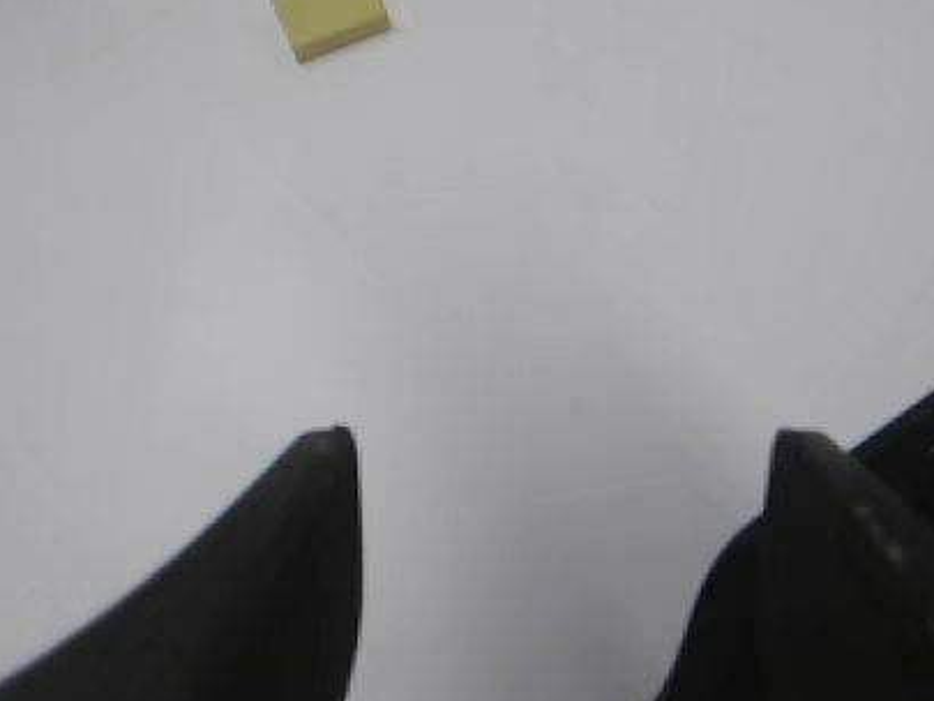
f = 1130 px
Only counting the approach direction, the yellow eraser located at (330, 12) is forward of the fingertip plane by 25.3 centimeters.
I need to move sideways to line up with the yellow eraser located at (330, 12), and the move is 6.7 centimeters to the left.
